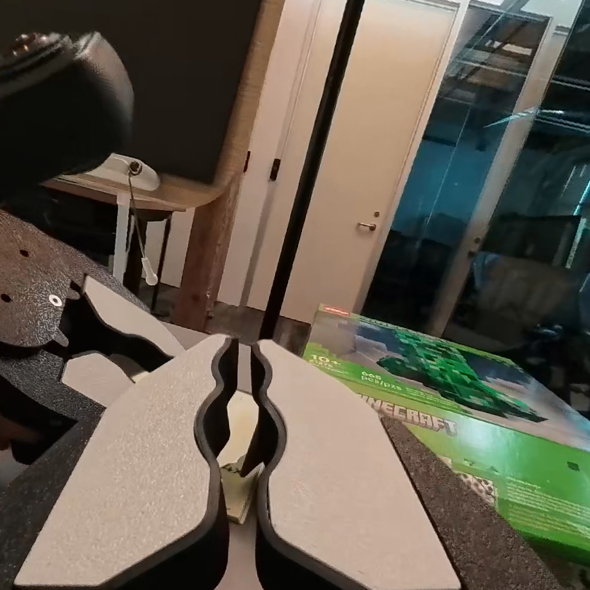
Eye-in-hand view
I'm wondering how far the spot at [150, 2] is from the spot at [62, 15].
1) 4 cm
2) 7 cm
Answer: 2) 7 cm
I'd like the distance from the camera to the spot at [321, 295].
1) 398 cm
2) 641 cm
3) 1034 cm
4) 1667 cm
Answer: 1) 398 cm
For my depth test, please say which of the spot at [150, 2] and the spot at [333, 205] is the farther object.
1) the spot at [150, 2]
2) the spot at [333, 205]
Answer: 2) the spot at [333, 205]
